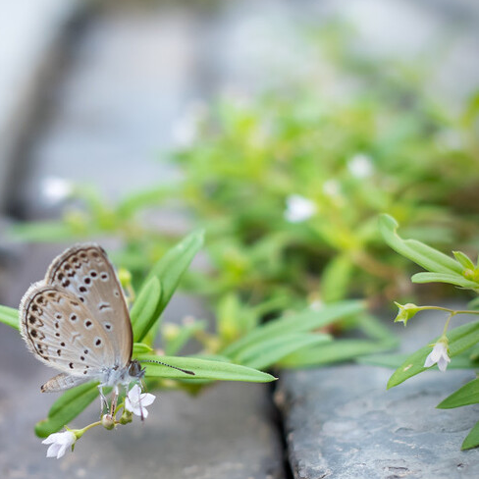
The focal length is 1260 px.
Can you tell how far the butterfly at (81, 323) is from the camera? Maybe 12 cm.
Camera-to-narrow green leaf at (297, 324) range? Maybe 15 cm.
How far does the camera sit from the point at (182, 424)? I'd estimate 15 cm.
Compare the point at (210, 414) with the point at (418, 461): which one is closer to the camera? The nearer one is the point at (418, 461).
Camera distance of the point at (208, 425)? I'd say 15 cm.
